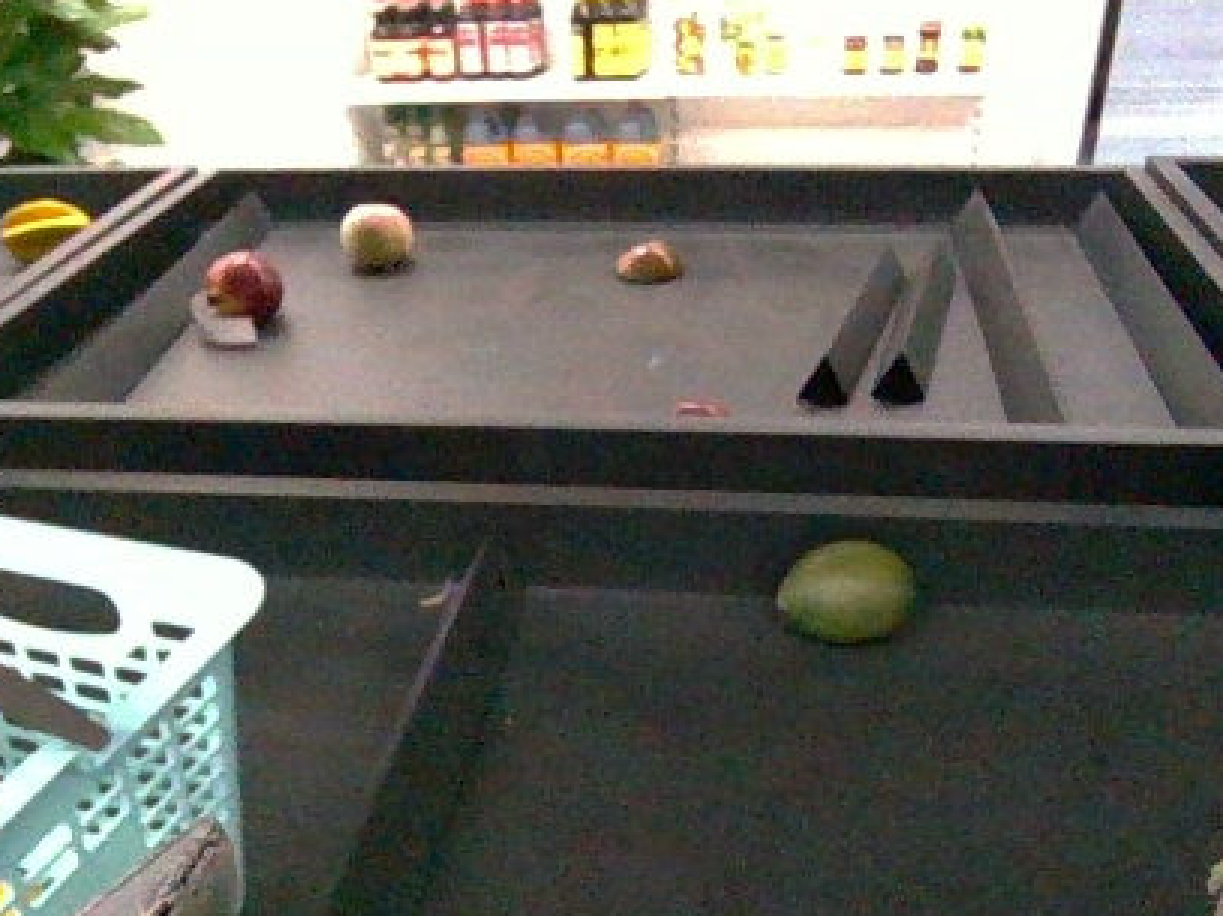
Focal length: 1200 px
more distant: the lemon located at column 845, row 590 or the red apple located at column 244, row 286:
the red apple
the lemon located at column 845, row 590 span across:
8.8 cm
